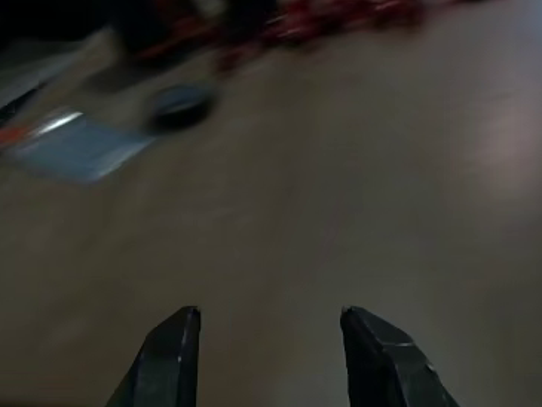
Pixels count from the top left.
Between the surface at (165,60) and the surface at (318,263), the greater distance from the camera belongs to the surface at (165,60).
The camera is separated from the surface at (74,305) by 28.0 cm.
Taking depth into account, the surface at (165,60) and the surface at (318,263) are 30.1 cm apart.
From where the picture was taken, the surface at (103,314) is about 27.1 cm away.
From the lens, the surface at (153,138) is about 40.4 cm away.
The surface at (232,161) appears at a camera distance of 36.4 cm.
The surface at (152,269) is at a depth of 29.2 cm.
